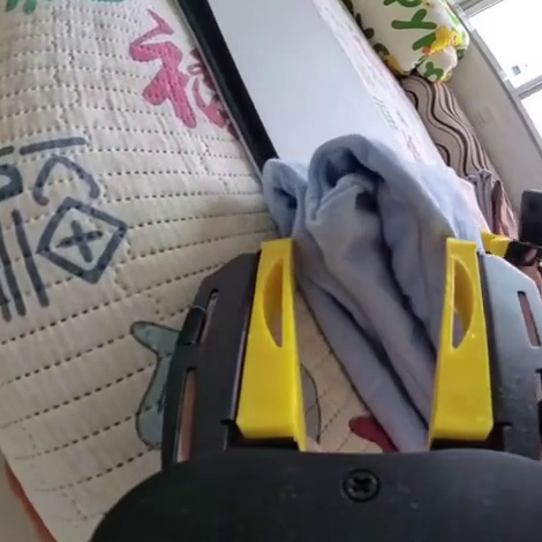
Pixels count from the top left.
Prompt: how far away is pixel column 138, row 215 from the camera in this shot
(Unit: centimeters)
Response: 15.2 centimetres

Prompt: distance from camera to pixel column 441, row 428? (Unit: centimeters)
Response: 5.8 centimetres

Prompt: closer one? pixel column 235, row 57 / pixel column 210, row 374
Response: Pixel column 210, row 374

